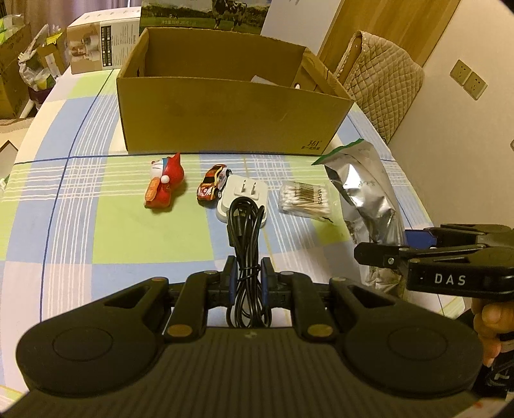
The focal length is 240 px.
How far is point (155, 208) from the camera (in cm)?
29.2
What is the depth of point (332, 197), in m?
0.377
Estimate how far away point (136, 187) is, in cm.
30.3
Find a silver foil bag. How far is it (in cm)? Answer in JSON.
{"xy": [354, 167], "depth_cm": 17.4}
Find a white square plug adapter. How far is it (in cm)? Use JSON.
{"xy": [238, 186], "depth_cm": 30.5}
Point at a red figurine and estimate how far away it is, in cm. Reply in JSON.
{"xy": [166, 171], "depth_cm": 27.7}
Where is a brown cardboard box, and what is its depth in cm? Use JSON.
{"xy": [188, 95], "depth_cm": 26.7}
